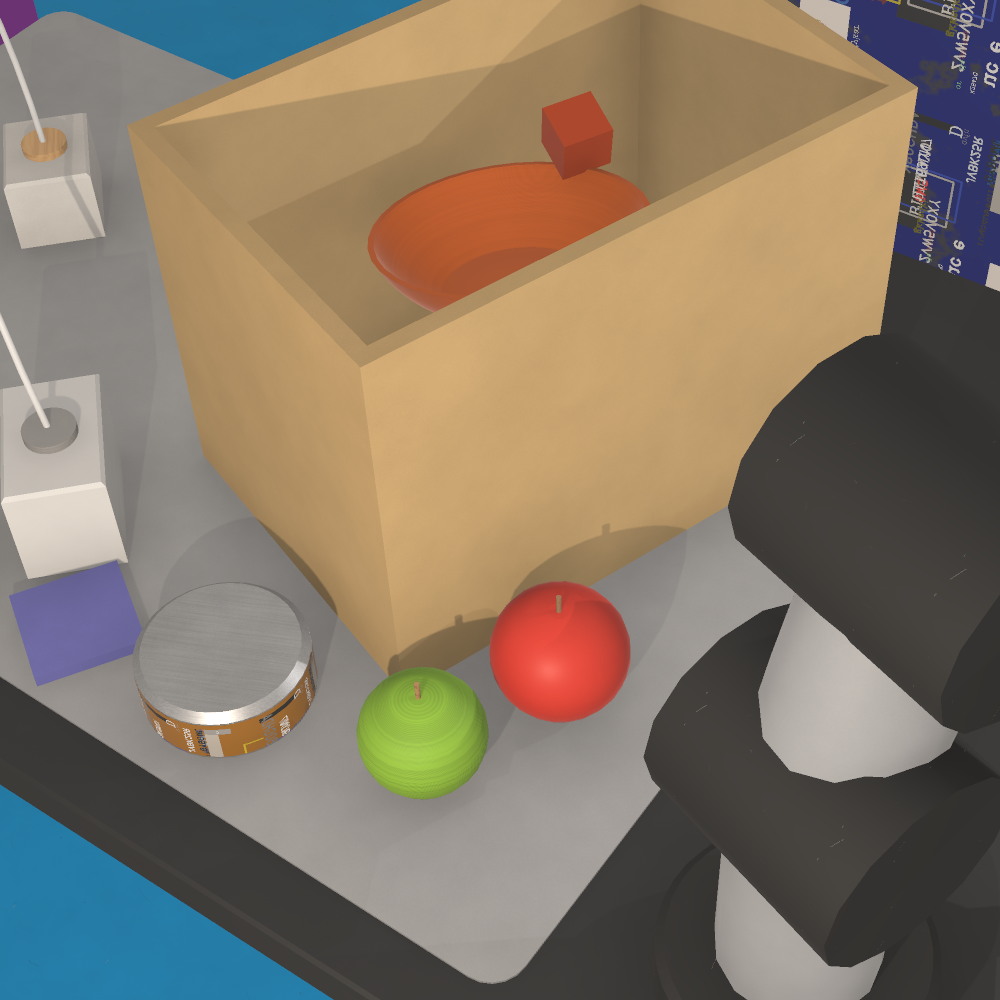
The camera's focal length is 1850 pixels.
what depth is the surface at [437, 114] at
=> 0.943 metres.
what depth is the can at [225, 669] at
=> 0.866 metres.
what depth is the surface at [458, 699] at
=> 0.830 metres.
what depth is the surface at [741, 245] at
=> 0.834 metres.
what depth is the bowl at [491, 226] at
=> 0.952 metres.
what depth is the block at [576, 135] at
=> 0.917 metres.
